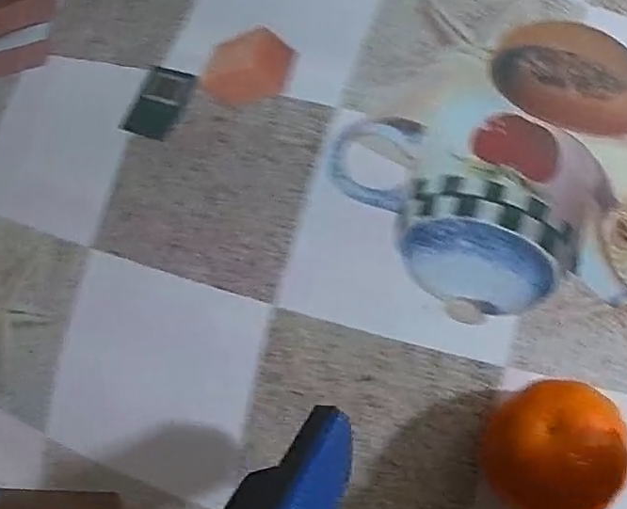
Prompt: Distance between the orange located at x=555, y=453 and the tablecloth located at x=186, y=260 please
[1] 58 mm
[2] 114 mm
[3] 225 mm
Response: 2

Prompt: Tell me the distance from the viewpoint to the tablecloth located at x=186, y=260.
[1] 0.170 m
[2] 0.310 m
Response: 1

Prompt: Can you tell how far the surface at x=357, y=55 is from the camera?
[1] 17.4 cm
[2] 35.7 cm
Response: 1

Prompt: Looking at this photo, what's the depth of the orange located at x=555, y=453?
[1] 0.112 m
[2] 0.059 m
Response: 1

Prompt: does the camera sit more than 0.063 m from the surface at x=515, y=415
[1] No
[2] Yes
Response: 2

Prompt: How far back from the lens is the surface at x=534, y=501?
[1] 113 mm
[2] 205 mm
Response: 1

